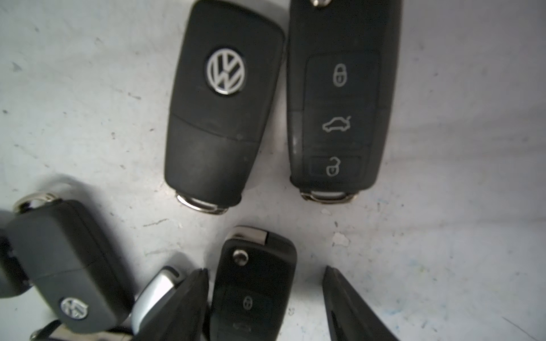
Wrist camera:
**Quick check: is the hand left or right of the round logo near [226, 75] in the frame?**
right

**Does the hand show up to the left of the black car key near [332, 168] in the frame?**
yes

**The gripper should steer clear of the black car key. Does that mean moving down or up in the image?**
down

